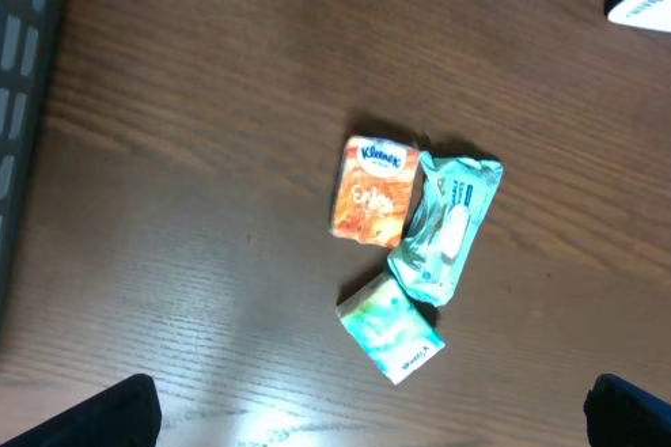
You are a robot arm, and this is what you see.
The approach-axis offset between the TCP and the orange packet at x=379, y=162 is 23 cm.
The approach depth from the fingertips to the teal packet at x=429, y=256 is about 22 cm.
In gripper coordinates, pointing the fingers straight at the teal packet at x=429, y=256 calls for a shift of 4 cm right and 8 cm down.
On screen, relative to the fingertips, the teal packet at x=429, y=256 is higher.
